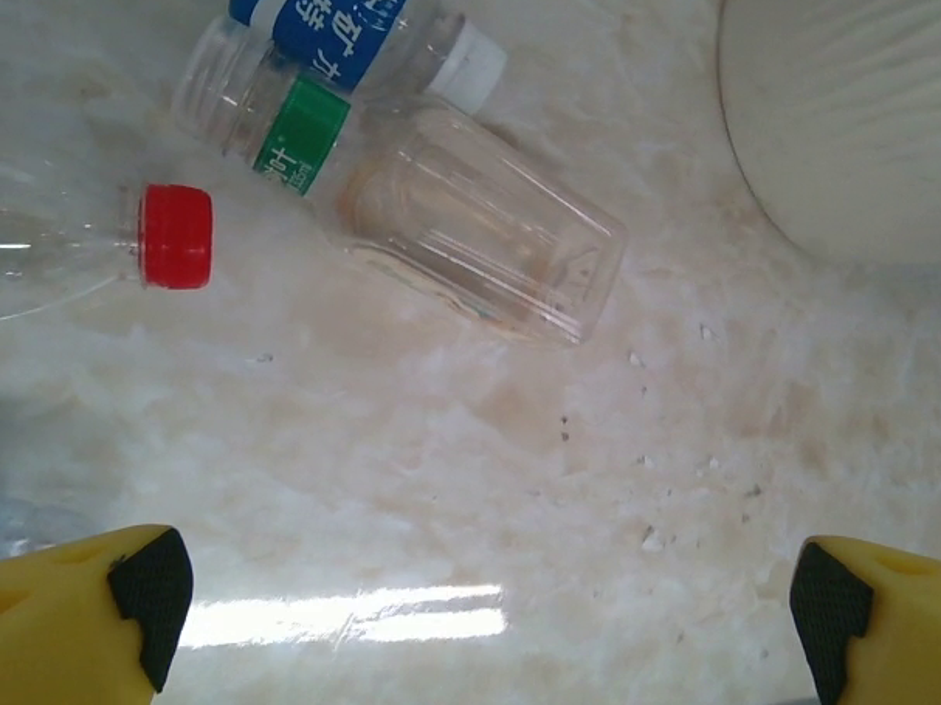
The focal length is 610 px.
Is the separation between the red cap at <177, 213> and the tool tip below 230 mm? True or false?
True.

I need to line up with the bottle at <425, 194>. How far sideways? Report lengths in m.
0.028 m to the left.

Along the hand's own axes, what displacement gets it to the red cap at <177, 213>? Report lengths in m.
0.093 m to the left, 0.026 m up and 0.108 m forward.

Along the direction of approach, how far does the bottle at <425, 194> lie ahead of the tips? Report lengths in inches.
~7.5 in.

